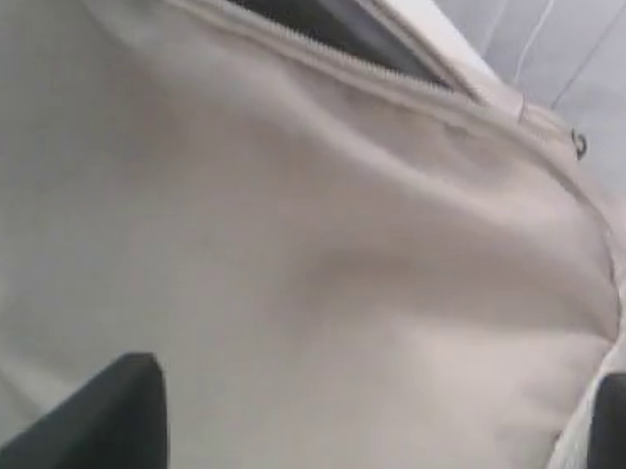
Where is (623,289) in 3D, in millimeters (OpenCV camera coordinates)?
(101, 18, 266)

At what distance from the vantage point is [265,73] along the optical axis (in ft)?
1.028

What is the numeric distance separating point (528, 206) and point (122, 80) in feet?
0.552

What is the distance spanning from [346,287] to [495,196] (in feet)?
0.230

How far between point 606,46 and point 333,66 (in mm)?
385

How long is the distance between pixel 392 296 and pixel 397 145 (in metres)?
0.057

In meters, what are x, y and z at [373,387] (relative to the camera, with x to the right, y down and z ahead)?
(0.023, 0.057, 0.309)

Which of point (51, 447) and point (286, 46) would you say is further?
point (286, 46)

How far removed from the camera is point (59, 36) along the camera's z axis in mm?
340

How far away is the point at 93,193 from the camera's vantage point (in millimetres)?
359

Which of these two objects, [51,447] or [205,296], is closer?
[51,447]

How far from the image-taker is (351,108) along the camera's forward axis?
0.311m

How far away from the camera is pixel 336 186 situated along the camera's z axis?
31.6 cm

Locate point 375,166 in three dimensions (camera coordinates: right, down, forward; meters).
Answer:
(0.023, -0.025, 0.306)

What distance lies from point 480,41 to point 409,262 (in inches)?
18.56

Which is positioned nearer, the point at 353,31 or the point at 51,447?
the point at 51,447

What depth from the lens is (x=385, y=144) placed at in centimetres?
30.9

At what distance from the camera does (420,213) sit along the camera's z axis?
300mm

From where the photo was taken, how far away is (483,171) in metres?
0.299

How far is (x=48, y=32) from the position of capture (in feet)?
1.115

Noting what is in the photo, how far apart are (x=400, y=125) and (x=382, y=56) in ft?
0.117
